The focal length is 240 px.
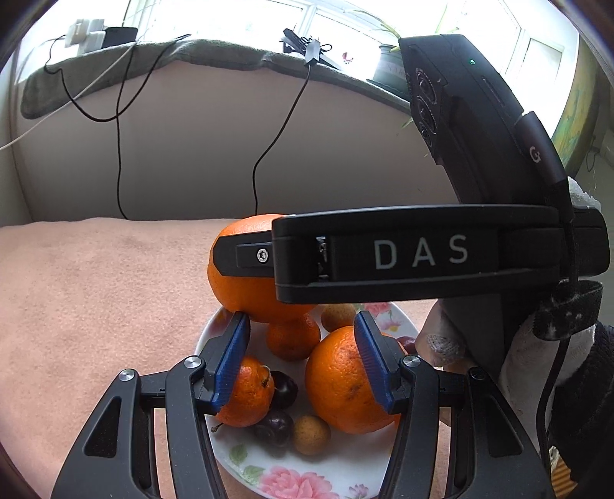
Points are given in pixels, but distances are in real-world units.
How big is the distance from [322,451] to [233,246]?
0.14 m

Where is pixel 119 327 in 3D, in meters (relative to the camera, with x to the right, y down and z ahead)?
(-0.141, 0.055, 0.135)

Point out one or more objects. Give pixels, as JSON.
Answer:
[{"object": "peach blanket", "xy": [96, 307]}]

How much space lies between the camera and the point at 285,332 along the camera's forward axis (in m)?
0.15

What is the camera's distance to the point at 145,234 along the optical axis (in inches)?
7.95

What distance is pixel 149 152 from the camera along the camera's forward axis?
270 millimetres

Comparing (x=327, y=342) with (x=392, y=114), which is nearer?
(x=327, y=342)

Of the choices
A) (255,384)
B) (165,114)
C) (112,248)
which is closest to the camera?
(255,384)

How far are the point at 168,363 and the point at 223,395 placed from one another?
0.10m

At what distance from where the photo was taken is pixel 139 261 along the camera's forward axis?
7.06 inches

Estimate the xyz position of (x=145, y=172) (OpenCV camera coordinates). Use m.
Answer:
(-0.241, -0.127, 0.288)

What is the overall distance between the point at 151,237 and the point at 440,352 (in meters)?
0.25

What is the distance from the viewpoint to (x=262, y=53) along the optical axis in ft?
0.76

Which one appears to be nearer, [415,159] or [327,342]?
[327,342]

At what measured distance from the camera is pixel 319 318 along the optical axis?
0.18 m

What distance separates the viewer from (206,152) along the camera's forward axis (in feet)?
1.01

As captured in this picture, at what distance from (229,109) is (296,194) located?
198 millimetres

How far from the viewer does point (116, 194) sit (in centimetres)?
28.9
